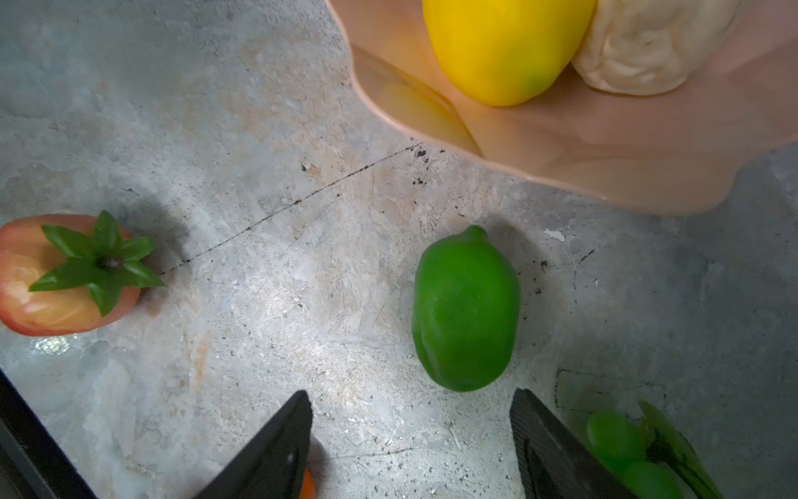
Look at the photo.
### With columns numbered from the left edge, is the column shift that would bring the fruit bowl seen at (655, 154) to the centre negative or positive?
Negative

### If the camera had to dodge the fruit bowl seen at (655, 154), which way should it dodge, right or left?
Left

